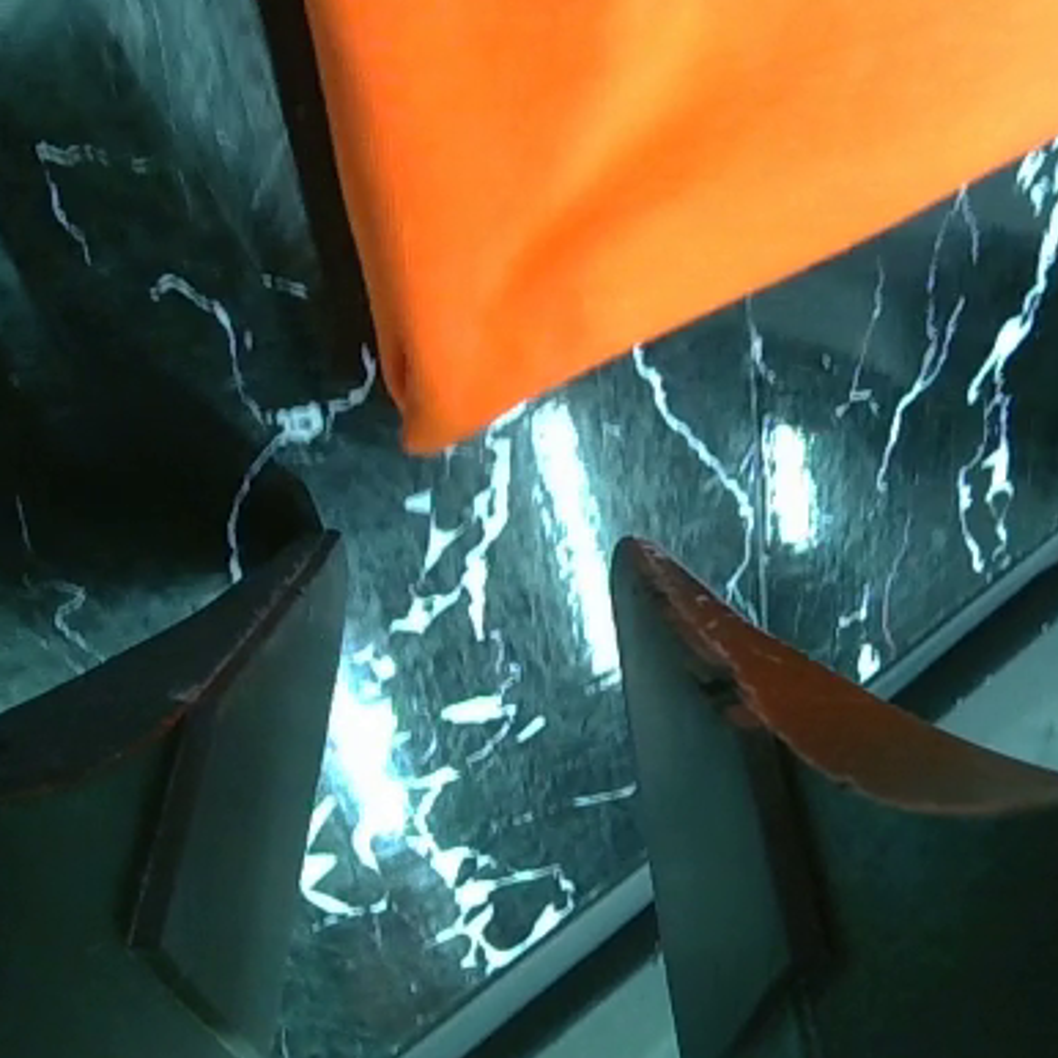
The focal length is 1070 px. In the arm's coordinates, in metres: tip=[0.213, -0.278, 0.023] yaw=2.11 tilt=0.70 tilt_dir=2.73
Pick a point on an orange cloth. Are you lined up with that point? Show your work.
Orange cloth: pixel (664, 23)
Where the gripper would land if lowered vertically: (416, 521)
Offset right in the picture: about 0.027 m
Offset up in the picture: about 0.070 m
Picture right, in the arm's axes = (cos(yaw), sin(yaw)) = (cos(2.11), sin(2.11)) = (-0.513, 0.858)
Picture up, in the arm's axes = (-sin(yaw), cos(yaw)) = (-0.858, -0.513)
Move = offset right * picture right + offset up * picture up = 0.027 * (-0.513, 0.858) + 0.070 * (-0.858, -0.513) = (-0.074, -0.013) m
Goal = tip + move = (0.213, -0.278) + (-0.074, -0.013) = (0.139, -0.291) m
Length of the move = sqrt((-0.074)^2 + (-0.013)^2) = 0.075 m
Lined up (within 0.02 m)? 0.075 >= 0.02, so no
